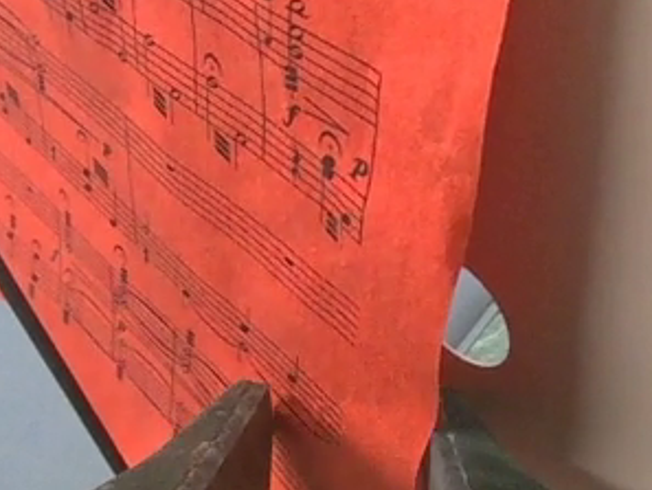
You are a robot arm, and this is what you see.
Prompt: the depth at the spot at [229, 179]?
A: 8 inches
B: 5 inches
Response: B

Prompt: From the camera, how far is the spot at [446, 220]?
A: 4 inches
B: 12 inches
C: 7 inches
Response: A

Prompt: Is the spot at [321, 266] less than 7 inches out from the lens?
A: Yes
B: No
Response: A

Prompt: What's the distance to the spot at [139, 385] from the camera position?
A: 11 inches
B: 7 inches
C: 5 inches
D: 16 inches
Response: B

Prompt: Need depth of the spot at [304, 304] from the camera.
A: 15 inches
B: 9 inches
C: 5 inches
Response: C

Prompt: Which is nearer in depth, the spot at [317, 429] or the spot at [174, 317]?
A: the spot at [317, 429]
B: the spot at [174, 317]
Response: A

Prompt: Give an estimate of the distance between the spot at [139, 385] and the spot at [229, 179].
A: 1 inch
B: 3 inches
Response: B

Prompt: I'm wondering how far the spot at [446, 220] is from the spot at [317, 429]. No need to be exact.
Response: 2 inches.

